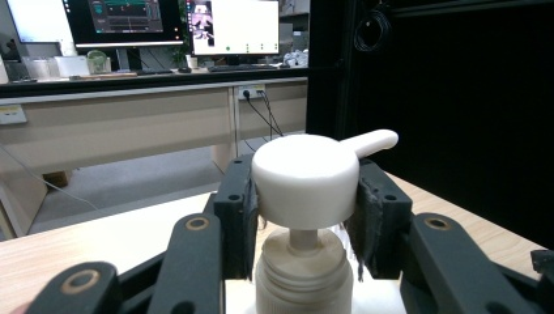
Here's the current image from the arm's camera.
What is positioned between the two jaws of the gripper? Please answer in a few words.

A white pump dispenser head

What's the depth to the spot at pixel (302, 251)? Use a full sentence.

Along the camera's viewing axis, the spot at pixel (302, 251) is 0.3 ft out.

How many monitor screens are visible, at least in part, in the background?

Three monitor screens are visible.

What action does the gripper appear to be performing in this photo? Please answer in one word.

Grasping

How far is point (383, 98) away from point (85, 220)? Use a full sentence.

Point (383, 98) and point (85, 220) are 5.7 ft apart.

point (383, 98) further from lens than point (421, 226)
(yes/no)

yes

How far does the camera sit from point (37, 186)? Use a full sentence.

The image puts point (37, 186) at a depth of 5.6 ft.

